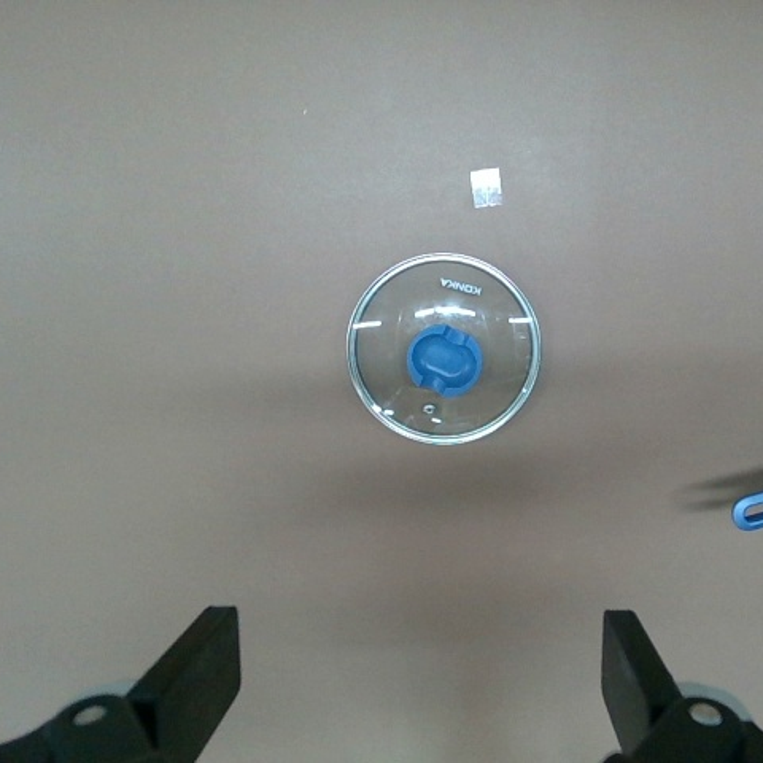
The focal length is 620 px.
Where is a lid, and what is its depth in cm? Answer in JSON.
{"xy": [444, 350], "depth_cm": 50.3}
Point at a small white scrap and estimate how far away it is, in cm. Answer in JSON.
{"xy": [490, 186], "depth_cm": 52.7}
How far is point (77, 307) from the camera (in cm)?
53.8
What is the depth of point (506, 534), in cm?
59.3
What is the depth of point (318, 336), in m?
0.549
